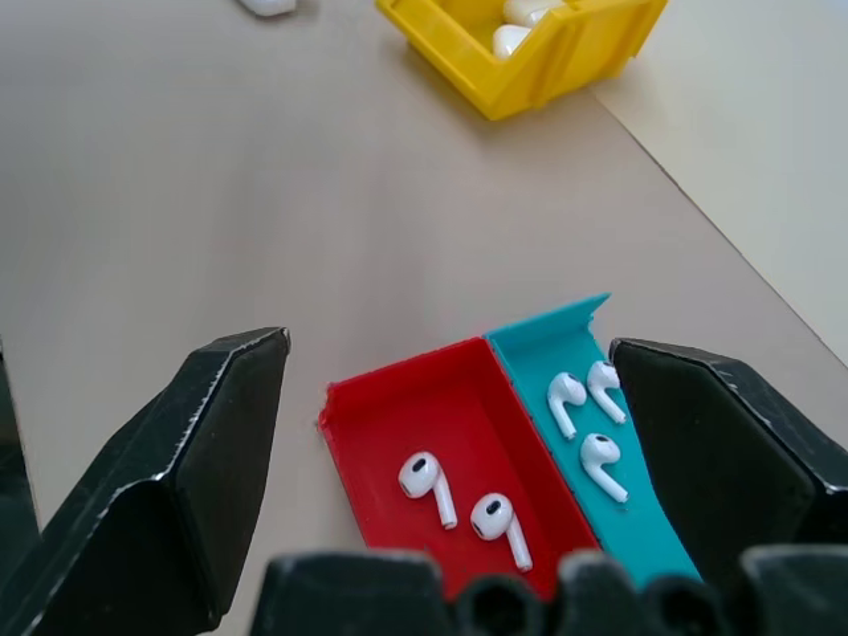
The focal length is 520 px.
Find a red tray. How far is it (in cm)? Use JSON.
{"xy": [445, 403], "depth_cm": 22.8}
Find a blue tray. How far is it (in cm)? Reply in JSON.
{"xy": [551, 343], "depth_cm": 25.2}
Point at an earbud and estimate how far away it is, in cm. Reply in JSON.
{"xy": [493, 516], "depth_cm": 20.3}
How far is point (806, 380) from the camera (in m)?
0.279
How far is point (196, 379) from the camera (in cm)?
7.0
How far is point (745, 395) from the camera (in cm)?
6.9
